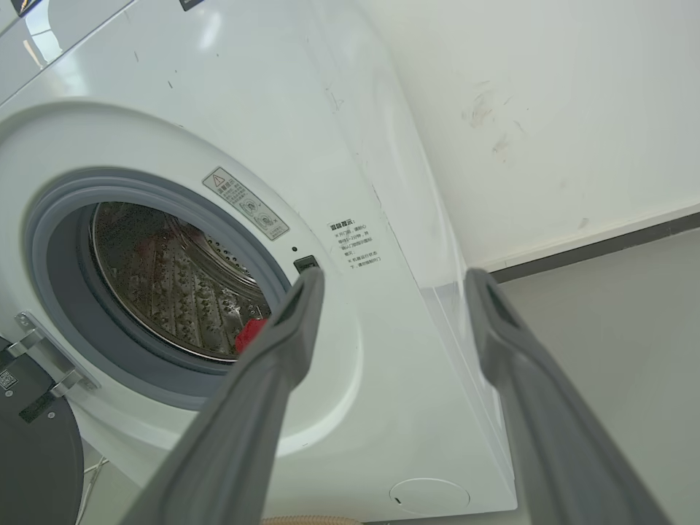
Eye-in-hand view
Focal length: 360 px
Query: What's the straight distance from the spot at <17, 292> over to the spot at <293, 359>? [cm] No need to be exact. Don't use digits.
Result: fifty-six centimetres
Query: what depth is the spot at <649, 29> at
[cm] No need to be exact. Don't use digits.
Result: sixty-four centimetres
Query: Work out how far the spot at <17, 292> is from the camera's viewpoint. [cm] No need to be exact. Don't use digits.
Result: forty-eight centimetres
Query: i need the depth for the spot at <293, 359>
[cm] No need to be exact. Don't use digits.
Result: nine centimetres
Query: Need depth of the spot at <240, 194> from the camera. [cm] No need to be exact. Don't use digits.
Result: thirty-four centimetres
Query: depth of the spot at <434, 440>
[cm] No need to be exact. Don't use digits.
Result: forty-four centimetres
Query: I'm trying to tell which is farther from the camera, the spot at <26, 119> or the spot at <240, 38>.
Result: the spot at <26, 119>
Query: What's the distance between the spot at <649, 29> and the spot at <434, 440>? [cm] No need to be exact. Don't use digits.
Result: eighty-eight centimetres
